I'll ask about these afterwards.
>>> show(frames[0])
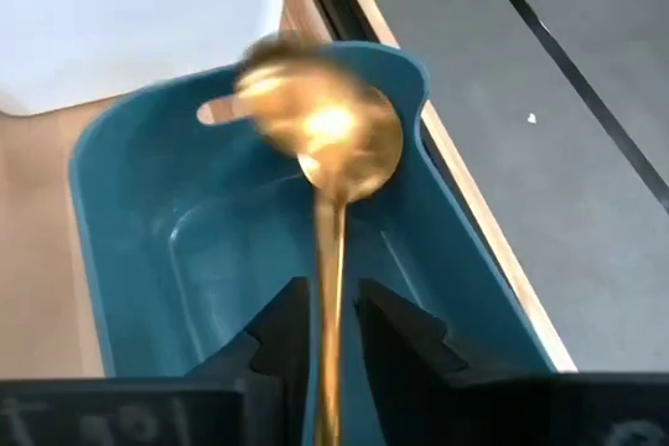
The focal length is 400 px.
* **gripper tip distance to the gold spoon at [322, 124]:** 7.0 cm
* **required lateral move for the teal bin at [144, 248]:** Left
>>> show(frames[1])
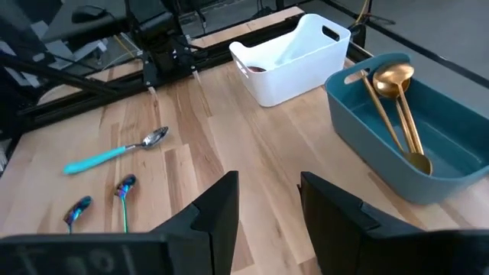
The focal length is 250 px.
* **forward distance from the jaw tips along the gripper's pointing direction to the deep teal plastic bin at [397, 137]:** 23.7 cm
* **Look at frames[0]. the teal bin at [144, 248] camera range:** 17.2 cm
